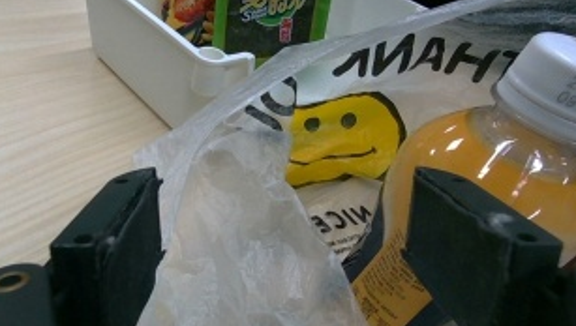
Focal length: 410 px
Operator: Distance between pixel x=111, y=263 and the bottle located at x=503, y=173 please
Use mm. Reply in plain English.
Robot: Somewhere around 105 mm.
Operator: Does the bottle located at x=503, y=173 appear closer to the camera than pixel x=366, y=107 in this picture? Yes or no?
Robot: Yes
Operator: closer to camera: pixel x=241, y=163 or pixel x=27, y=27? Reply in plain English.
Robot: Pixel x=241, y=163, it seems.
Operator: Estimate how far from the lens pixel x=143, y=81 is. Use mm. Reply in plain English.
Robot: 300 mm, roughly.
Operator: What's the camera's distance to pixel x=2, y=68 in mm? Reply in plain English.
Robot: 305 mm.
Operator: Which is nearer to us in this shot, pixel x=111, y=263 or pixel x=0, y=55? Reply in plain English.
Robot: The nearer one is pixel x=111, y=263.
